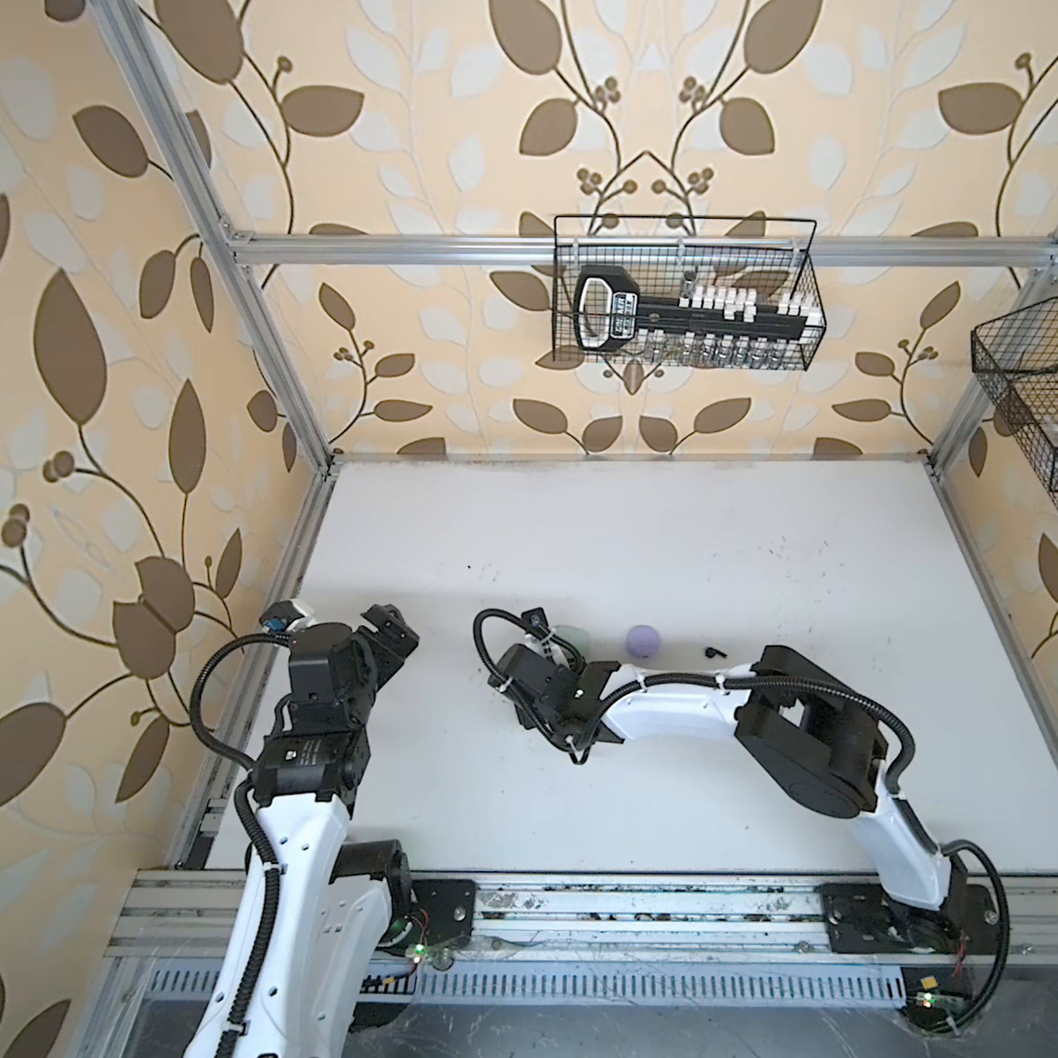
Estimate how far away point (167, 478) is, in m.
0.84
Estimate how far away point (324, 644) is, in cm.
58.6
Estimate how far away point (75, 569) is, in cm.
69.2
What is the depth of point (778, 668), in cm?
54.5
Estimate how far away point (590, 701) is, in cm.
68.1
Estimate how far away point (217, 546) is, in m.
0.96
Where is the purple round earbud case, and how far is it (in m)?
(642, 641), 0.973 m
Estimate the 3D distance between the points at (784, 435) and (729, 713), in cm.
79.3
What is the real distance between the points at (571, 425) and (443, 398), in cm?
23.8
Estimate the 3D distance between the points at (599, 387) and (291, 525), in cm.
61.4
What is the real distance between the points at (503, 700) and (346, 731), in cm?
17.9
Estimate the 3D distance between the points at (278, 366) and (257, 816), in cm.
79.5
